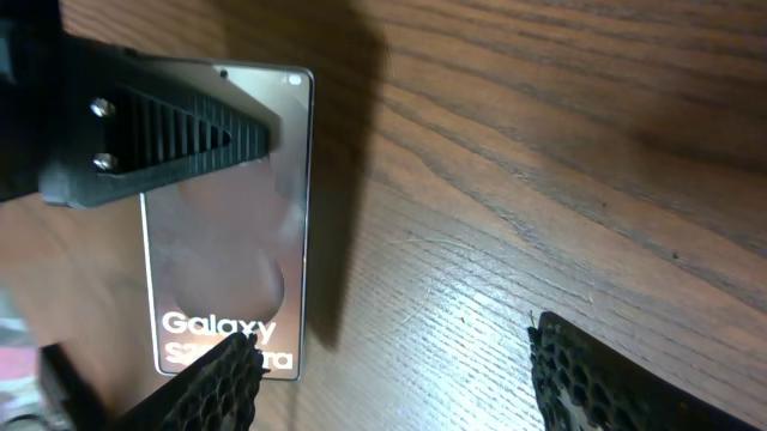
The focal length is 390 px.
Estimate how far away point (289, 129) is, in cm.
17.0
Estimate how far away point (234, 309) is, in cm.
18.9
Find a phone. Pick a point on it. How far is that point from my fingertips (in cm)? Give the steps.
Where the fingertips would meet: pixel (379, 356), depth ≈ 9.5 cm
Phone: pixel (224, 219), depth ≈ 18.1 cm
Forward = object depth - fingertip depth = 18.1 - 9.5 = 8.6 cm
Right of the fingertips ≈ -7.2 cm
Down from the fingertips ≈ -3.2 cm
Total distance = √(forward² + right² + down²) = √(8.6² + (-7.2)² + (-3.2)²) = 11.7 cm
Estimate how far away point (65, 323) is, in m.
0.49
